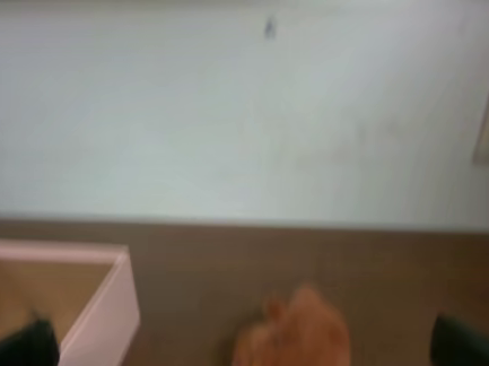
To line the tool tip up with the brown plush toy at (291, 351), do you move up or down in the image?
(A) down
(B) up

(A)

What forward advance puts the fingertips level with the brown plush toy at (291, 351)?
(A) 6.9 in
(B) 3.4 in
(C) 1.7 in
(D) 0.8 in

(A)

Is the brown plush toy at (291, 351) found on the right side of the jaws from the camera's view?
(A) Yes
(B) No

(A)

